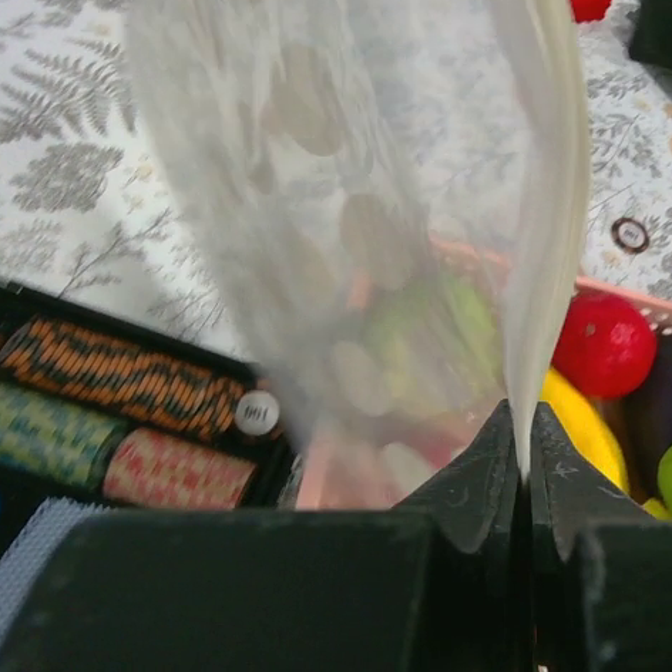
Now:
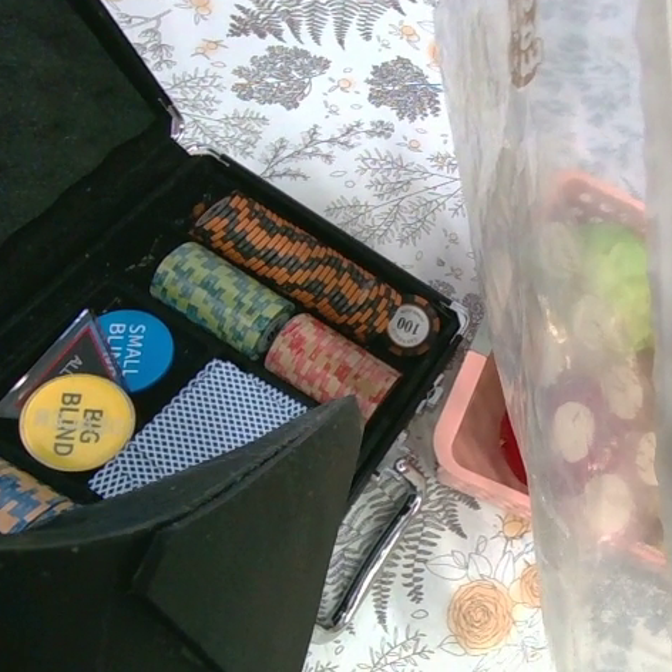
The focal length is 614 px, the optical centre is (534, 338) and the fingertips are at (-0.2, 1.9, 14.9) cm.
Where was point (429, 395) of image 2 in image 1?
[289, 479]
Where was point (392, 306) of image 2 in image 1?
[233, 400]
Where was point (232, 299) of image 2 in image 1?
[51, 435]
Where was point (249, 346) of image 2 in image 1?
[82, 479]
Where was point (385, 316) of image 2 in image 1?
[227, 411]
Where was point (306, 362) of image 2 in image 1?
[149, 480]
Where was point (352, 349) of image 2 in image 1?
[197, 455]
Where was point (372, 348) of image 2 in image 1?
[221, 445]
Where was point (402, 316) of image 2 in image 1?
[248, 405]
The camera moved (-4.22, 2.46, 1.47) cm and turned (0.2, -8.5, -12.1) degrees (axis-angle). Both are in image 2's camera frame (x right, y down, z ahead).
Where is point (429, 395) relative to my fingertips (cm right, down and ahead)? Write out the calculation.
Same point in image 1: (289, 479)
Lens distortion: small
Without the rotation = (289, 479) rotated by (-0.2, 8.5, 12.1) degrees = (366, 432)
Shift in x = 366 − 429 = -63 px
Pixels from centre = 366 − 534 = -168 px
Depth = (focal length × move right − pixels from centre × move ahead) / shift = (614 × (-4.22) − (-168) × 1.47) / (-63) = (-2591.08 − (-246.96)) / (-63) = -2344.12 / (-63) = 37.2 cm
Right of the camera = (x − centre x) × depth / focal length = (429 − 534) × 37.2 / 614 = -6.4 cm
Down from the camera = (y − centre y) × depth / focal length = (395 − 338) × 37.2 / 614 = 3.5 cm
Offset = (right, down, depth) − fingertips = (-6.4, 3.5, 37.2) − (-0.2, 1.9, 14.9) = (-6.2, 1.6, 22.3) cm
Is that point where the fingertips would close? no
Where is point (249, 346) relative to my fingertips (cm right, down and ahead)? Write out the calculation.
Same point in image 1: (82, 479)
Lens distortion: too large to triangulate
Estimated depth ≈ 33.8 cm
Right of the camera = (x − centre x) × depth / focal length = (249 − 534) × 33.8 / 614 = -15.7 cm
Down from the camera = (y − centre y) × depth / focal length = (346 − 338) × 33.8 / 614 = 0.4 cm
Offset = (right, down, depth) − fingertips = (-15.7, 0.4, 33.8) − (-0.2, 1.9, 14.9) = (-15.5, -1.5, 18.9) cm
Is that point where the fingertips would close? no
